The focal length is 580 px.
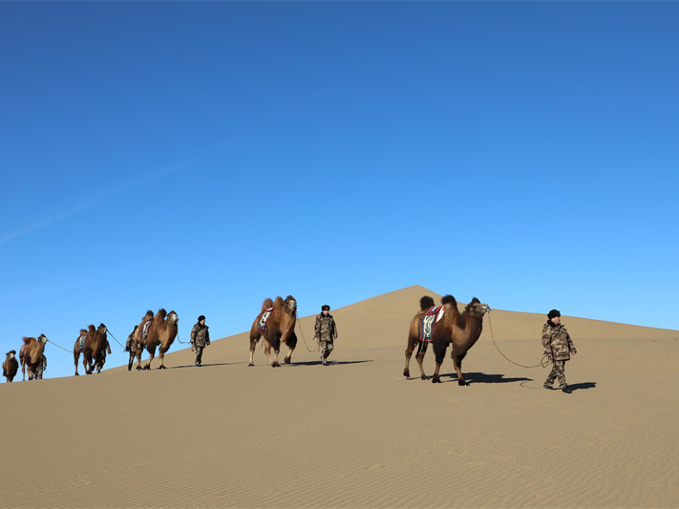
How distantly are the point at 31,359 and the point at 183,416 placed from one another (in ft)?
60.8

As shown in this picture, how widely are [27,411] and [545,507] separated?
11.7 m

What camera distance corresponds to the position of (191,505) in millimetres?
6237

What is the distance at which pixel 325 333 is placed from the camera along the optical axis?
21045mm

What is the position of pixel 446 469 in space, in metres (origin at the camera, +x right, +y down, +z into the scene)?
(1.40, 2.81, 7.54)

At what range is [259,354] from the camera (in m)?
33.4

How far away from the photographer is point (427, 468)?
760 centimetres

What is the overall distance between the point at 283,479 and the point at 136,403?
7.89 m

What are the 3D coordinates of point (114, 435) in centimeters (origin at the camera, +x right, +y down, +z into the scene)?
(-398, 321, 1016)

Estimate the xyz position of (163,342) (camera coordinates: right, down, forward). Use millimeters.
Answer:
(-7298, 3656, 23902)

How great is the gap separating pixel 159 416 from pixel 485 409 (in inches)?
268

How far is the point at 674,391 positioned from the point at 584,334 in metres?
27.0

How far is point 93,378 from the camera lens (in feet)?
67.2

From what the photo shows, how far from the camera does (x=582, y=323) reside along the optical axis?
4558 cm

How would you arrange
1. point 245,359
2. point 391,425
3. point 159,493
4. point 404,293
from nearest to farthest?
point 159,493 → point 391,425 → point 245,359 → point 404,293

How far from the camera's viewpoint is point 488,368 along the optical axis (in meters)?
21.0

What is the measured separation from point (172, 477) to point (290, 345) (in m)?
14.1

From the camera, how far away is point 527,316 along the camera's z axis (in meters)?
47.8

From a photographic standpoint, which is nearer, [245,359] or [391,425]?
[391,425]

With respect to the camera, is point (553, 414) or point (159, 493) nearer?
point (159, 493)

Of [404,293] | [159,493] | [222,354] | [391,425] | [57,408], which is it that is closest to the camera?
[159,493]

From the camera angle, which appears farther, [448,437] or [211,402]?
[211,402]

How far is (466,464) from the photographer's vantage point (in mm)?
7765
